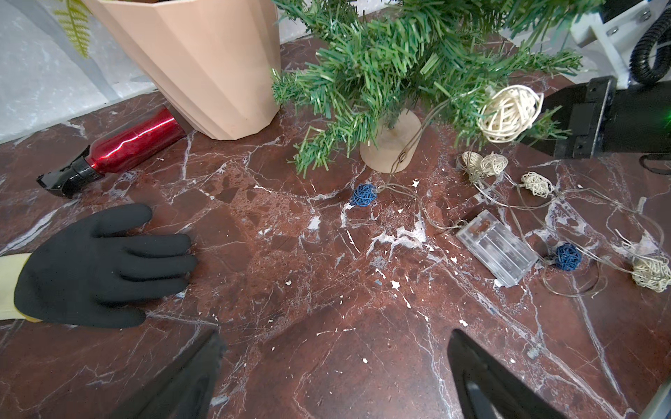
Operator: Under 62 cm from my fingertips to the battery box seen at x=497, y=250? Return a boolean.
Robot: true
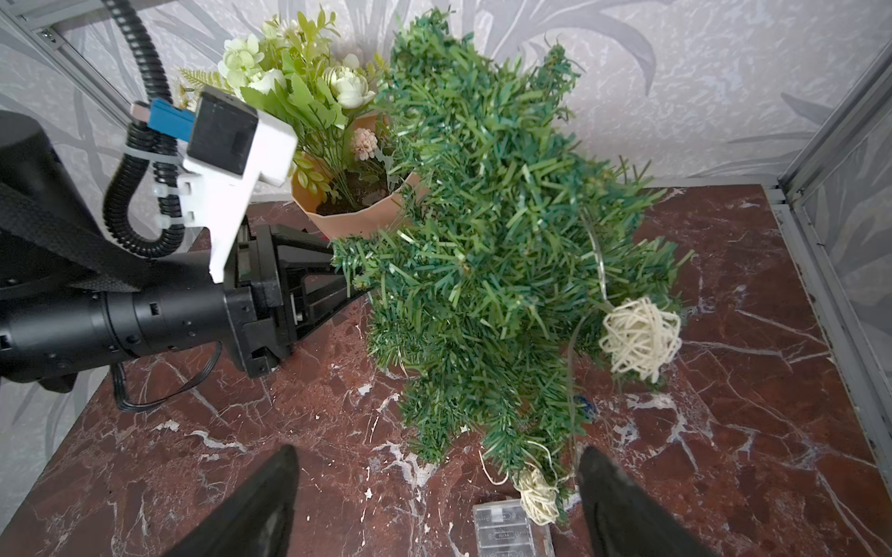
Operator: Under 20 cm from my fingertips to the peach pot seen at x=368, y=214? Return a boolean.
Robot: false
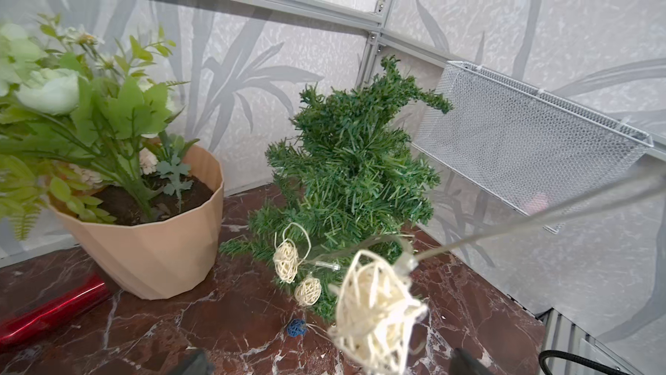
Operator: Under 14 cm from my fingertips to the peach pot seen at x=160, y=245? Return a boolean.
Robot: false
